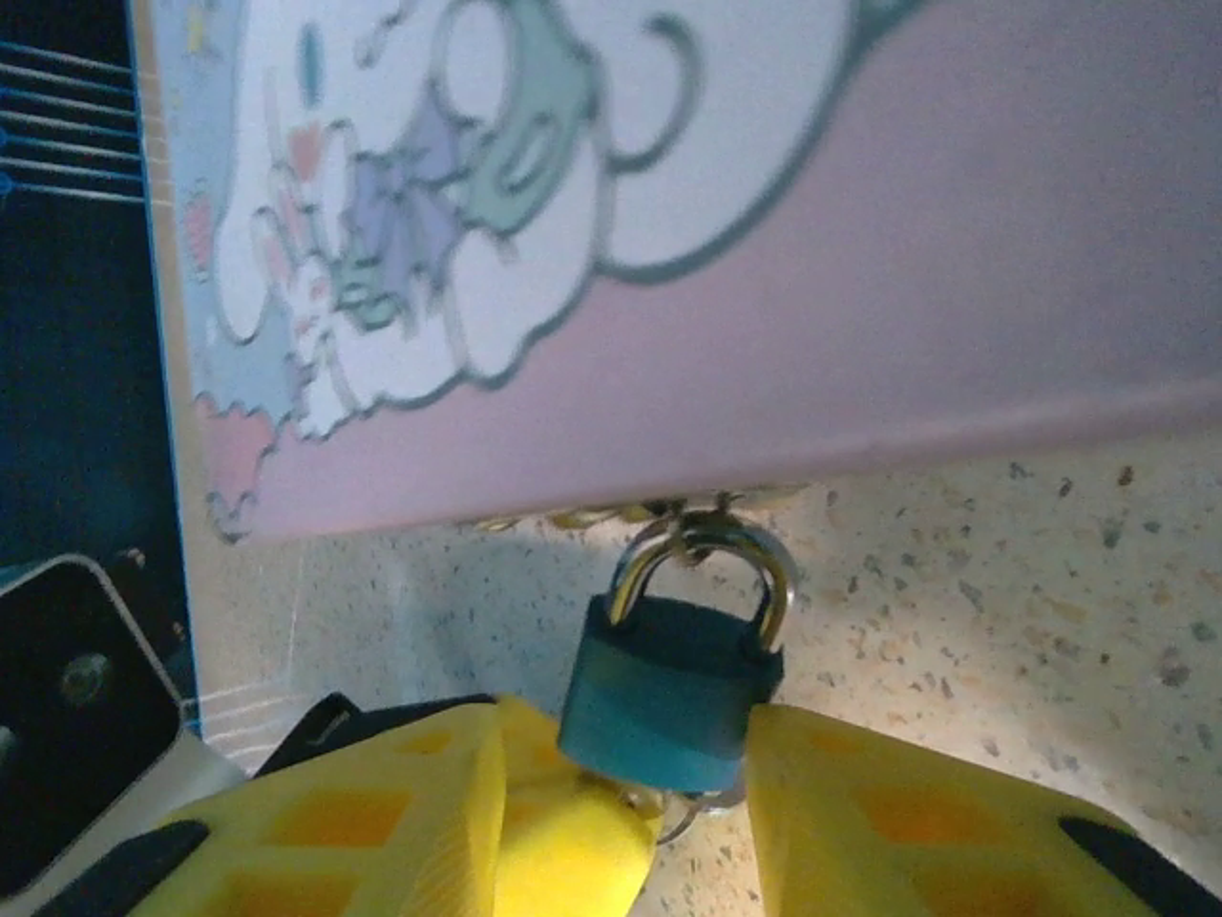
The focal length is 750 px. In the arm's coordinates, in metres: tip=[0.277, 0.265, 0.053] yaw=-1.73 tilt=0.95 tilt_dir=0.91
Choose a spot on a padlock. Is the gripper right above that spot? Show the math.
Padlock: pixel (673, 673)
Going straight down, the gripper lands at: (654, 733)
Gap right in the image ~ 0.005 m
Gap up in the image ~ 0.009 m
Image right, in the arm's axes = (cos(yaw), sin(yaw)) = (cos(-1.73), sin(-1.73)) = (-0.159, -0.987)
Image up, in the arm's axes = (-sin(yaw), cos(yaw)) = (0.987, -0.159)
Move = gap right * image right + gap up * image up = 0.005 * (-0.159, -0.987) + 0.009 * (0.987, -0.159) = (0.008, -0.006) m
New position = tip + move = (0.277, 0.265) + (0.008, -0.006) = (0.285, 0.259) m
Length of the move = sqrt(0.008**2 + (-0.006)**2) = 0.010 m
Lined up (within 0.02 m)? 0.010 < 0.02, so yes
